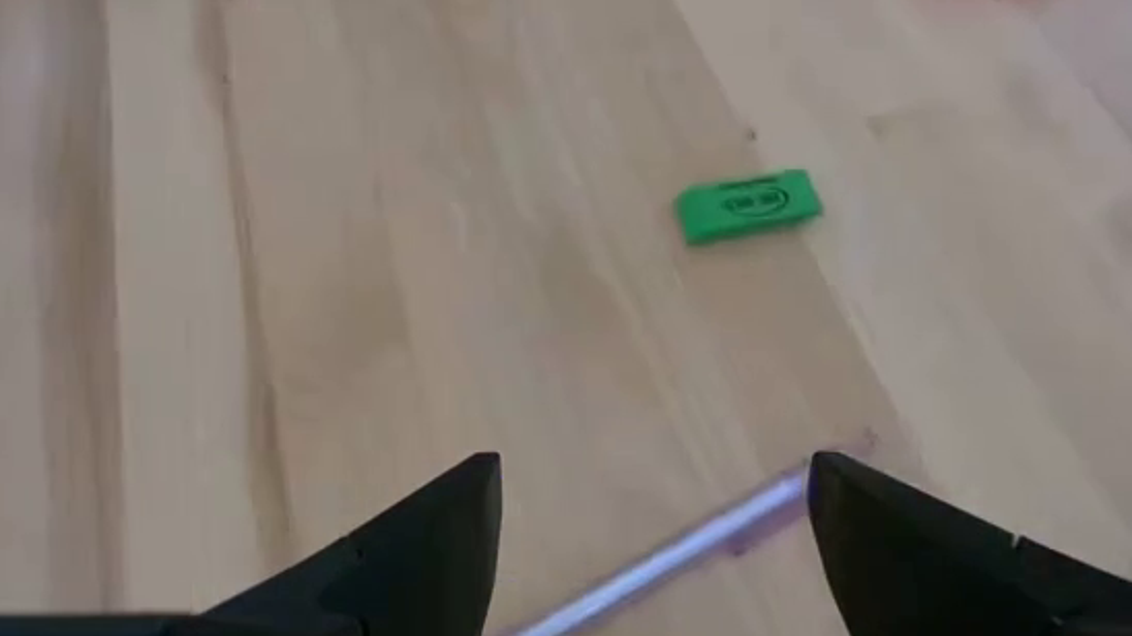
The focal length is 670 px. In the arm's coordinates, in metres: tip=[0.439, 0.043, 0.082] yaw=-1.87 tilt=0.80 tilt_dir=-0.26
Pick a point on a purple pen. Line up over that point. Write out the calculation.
Purple pen: at (649, 577)
Going straight down, the gripper lands at: (638, 559)
Error right in the image ≈ 0.003 m
Error up in the image ≈ -0.004 m
Image right, in the arm's axes = (cos(yaw), sin(yaw)) = (cos(-1.87), sin(-1.87)) = (-0.295, -0.956)
Image up, in the arm's axes = (-sin(yaw), cos(yaw)) = (0.956, -0.295)
Move = error right × image right + error up × image up = 0.003 × (-0.295, -0.956) + (-0.004) × (0.956, -0.295) = (-0.005, -0.002) m
Goal = tip + move = (0.439, 0.043) + (-0.005, -0.002) = (0.434, 0.041) m
Distance to move = √((-0.005)² + (-0.002)²) = 0.005 m
Lined up to begin with (within 0.02 m)? 0.005 < 0.02, so yes
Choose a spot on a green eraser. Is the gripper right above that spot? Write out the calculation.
Green eraser: at (750, 203)
Going straight down, the gripper lands at: (638, 559)
Error right in the image ≈ 0.043 m
Error up in the image ≈ 0.121 m
Image right, in the arm's axes = (cos(yaw), sin(yaw)) = (cos(-1.87), sin(-1.87)) = (-0.295, -0.956)
Image up, in the arm's axes = (-sin(yaw), cos(yaw)) = (0.956, -0.295)
Move = error right × image right + error up × image up = 0.043 × (-0.295, -0.956) + 0.121 × (0.956, -0.295) = (0.103, -0.077) m
Goal = tip + move = (0.439, 0.043) + (0.103, -0.077) = (0.542, -0.034) m
Distance to move = √(0.103² + (-0.077)²) = 0.129 m
Lined up (within 0.02 m)? 0.129 ≥ 0.02, so no
